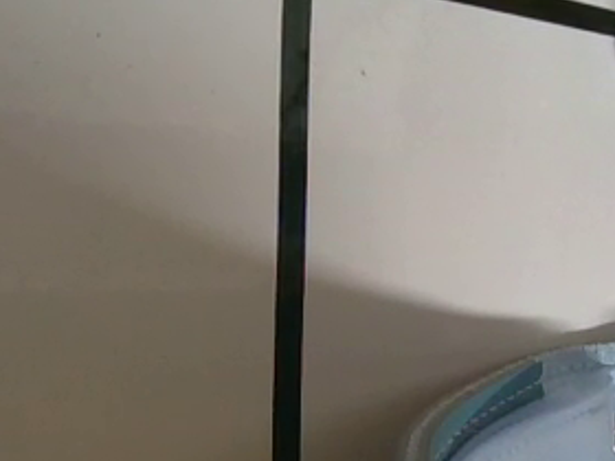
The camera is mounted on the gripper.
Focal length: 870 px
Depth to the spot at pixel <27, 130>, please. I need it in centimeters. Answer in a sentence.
The spot at pixel <27, 130> sits 9 centimeters from the camera.
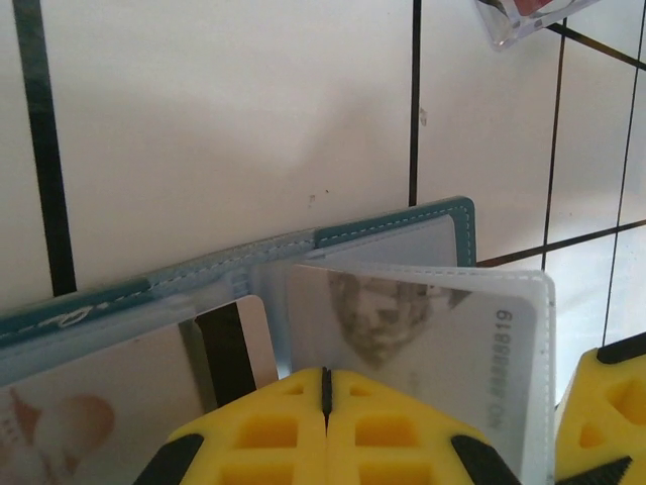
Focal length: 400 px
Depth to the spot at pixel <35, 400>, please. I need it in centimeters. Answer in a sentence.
The spot at pixel <35, 400> sits 7 centimeters from the camera.
